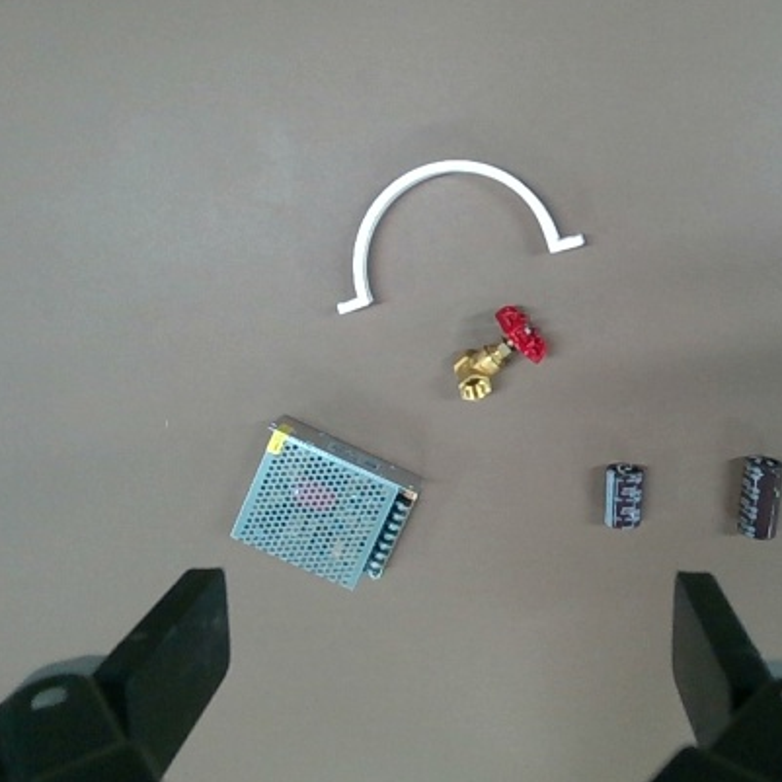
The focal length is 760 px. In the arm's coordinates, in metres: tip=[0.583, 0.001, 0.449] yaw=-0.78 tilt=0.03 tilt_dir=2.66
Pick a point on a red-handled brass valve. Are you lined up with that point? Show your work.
Red-handled brass valve: at (476, 367)
Where the gripper would land: (502, 353)
Gap right in the picture ≈ -0.021 m
Gap up in the picture ≈ -0.010 m
Picture right, in the arm's axes = (cos(yaw), sin(yaw)) = (cos(-0.78), sin(-0.78)) = (0.711, -0.703)
Picture up, in the arm's axes = (-sin(yaw), cos(yaw)) = (0.703, 0.711)
Move = gap right × picture right + gap up × picture up = -0.021 × (0.711, -0.703) + (-0.010) × (0.703, 0.711) = (-0.022, 0.008) m
Target = tip + move = (0.583, 0.001) + (-0.022, 0.008) = (0.561, 0.009) m
Distance to move = √((-0.022)² + 0.008²) = 0.023 m
Lined up (within 0.02 m)? 0.023 ≥ 0.02, so no
